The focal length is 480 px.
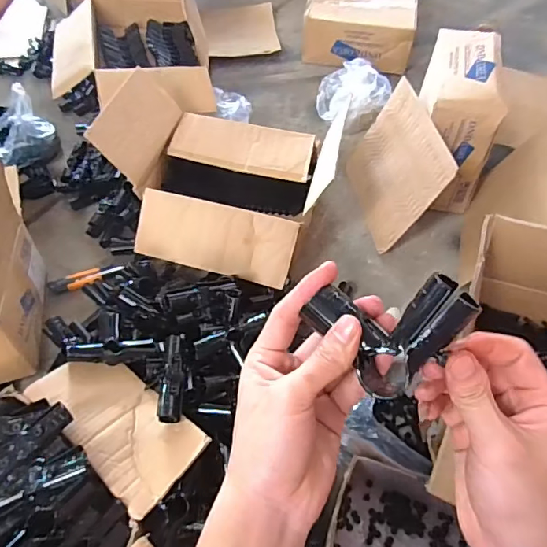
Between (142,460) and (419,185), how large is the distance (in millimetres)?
722

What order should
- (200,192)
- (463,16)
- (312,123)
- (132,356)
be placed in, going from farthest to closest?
(463,16)
(312,123)
(200,192)
(132,356)

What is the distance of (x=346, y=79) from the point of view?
4.299ft

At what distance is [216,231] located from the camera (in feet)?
3.068

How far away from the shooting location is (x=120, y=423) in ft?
2.310

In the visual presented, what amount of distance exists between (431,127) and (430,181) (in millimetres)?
111

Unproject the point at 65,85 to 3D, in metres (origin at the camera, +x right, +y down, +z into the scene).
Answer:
(-0.518, -0.471, 1.196)

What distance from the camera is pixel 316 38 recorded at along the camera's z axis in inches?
57.20

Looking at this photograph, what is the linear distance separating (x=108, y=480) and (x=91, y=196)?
66.6cm

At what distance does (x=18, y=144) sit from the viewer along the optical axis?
112.9cm

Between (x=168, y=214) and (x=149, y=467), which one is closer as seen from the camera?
(x=149, y=467)

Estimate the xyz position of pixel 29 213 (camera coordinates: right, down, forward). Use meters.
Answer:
(-0.566, -0.141, 1.116)

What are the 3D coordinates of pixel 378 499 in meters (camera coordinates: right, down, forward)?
(0.166, 0.355, 0.762)

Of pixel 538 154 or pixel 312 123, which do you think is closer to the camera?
pixel 538 154

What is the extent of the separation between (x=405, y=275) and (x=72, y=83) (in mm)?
930

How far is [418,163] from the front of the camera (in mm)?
992

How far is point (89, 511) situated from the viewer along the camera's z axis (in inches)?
23.85

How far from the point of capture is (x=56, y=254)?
1043 millimetres

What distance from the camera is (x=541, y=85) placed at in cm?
118.6

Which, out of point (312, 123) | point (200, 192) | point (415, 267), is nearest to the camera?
point (415, 267)

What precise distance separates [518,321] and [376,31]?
3.186 feet

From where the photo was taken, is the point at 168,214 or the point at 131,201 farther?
the point at 131,201

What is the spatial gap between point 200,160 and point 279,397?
0.858m
